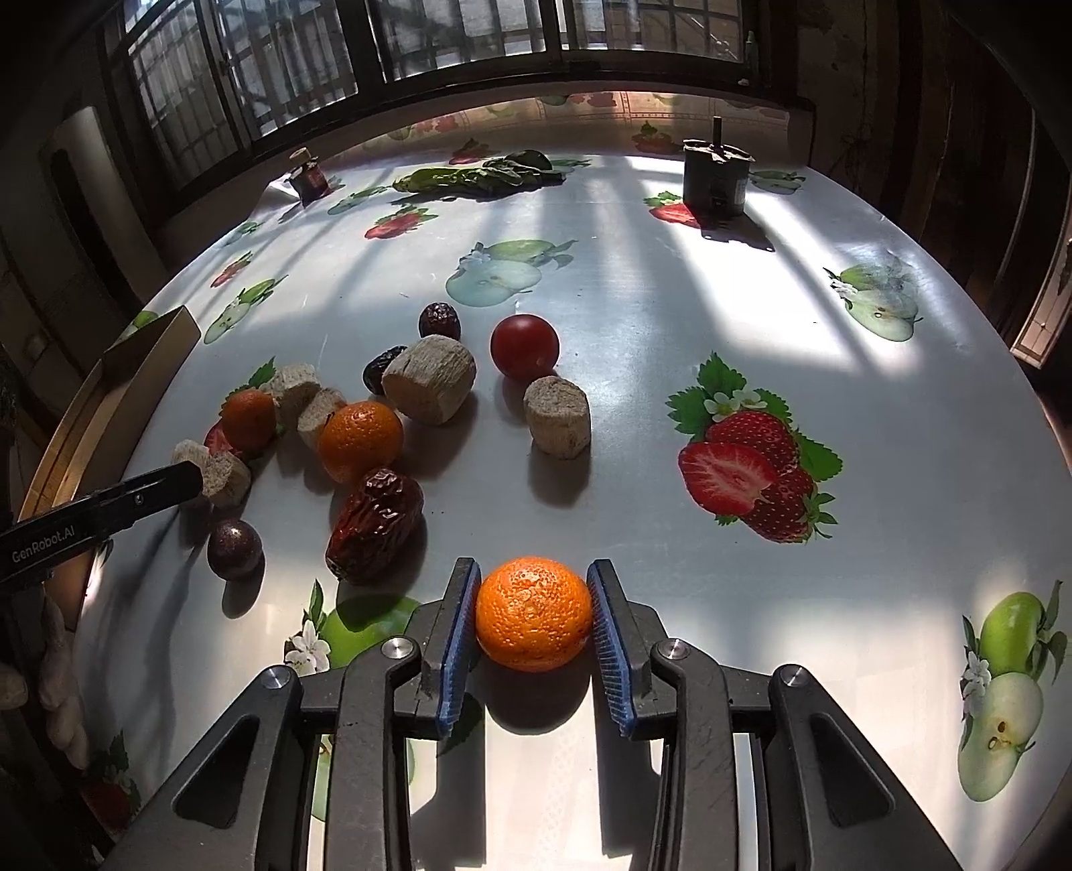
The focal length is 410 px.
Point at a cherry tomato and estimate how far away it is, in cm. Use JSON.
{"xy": [524, 346], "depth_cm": 16.6}
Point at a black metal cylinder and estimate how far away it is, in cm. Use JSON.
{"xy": [715, 176], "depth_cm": 25.2}
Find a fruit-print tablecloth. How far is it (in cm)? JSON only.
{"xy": [738, 322], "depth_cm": 19.3}
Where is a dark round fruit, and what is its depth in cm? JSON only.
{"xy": [233, 548], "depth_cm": 13.2}
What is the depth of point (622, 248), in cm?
24.9
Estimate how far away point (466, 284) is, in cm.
24.1
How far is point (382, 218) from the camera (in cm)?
35.7
